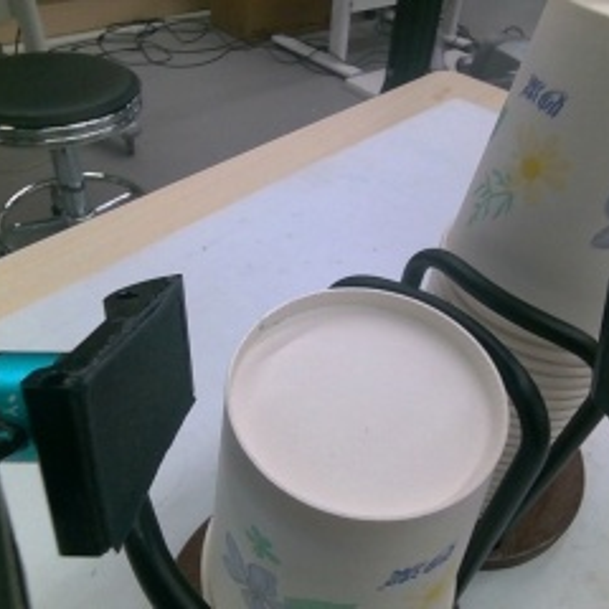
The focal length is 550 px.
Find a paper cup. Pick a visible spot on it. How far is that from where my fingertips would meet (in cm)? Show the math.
Where the fingertips would meet: at (389, 340), depth ≈ 11.4 cm
Paper cup: at (366, 414), depth ≈ 10.6 cm
Forward = object depth - fingertip depth = 10.6 - 11.4 = -0.8 cm
Right of the fingertips ≈ -0.5 cm
Down from the fingertips ≈ 1.4 cm
Straight-line distance = √(forward² + right² + down²) = √((-0.8)² + (-0.5)² + 1.4²) = 1.7 cm
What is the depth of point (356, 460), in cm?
9.9
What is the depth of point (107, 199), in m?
1.32
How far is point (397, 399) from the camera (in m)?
0.11
